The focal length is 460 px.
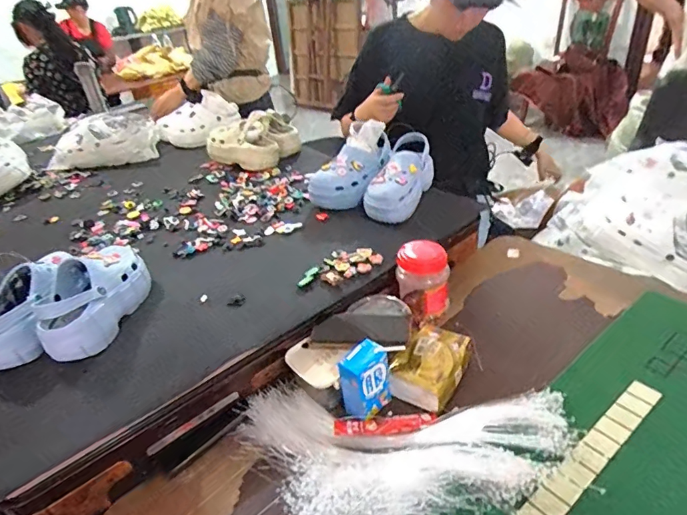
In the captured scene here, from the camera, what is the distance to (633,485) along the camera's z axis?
1.877ft

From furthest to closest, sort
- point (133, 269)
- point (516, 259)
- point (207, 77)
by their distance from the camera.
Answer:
point (207, 77)
point (516, 259)
point (133, 269)

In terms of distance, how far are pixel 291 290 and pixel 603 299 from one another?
0.615 meters

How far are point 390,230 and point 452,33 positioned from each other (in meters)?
0.517

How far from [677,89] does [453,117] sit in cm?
63.4

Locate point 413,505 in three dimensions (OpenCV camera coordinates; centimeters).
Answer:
(8.7, 30.8, 57.4)

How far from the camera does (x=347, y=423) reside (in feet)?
2.227

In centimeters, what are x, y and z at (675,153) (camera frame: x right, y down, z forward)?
(79.3, -24.9, 110.1)

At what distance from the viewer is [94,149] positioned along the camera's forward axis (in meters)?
1.527

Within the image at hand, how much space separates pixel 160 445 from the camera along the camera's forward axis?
0.660 meters

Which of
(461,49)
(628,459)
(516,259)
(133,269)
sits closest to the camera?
(628,459)

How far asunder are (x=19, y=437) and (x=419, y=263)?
636mm

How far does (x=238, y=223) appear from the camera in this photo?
106.7 cm

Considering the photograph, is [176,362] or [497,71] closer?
[176,362]

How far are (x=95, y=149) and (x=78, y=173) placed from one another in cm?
11.9

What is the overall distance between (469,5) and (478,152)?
1.359 feet

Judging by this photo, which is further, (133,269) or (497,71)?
(497,71)

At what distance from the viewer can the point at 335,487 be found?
598 millimetres

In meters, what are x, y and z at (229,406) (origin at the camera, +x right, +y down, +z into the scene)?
(-0.180, 0.234, 0.724)

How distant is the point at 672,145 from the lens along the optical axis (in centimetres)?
114.2

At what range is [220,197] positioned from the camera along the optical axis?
3.861 ft

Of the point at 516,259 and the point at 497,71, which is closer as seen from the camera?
the point at 516,259

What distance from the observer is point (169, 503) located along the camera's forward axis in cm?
63.5
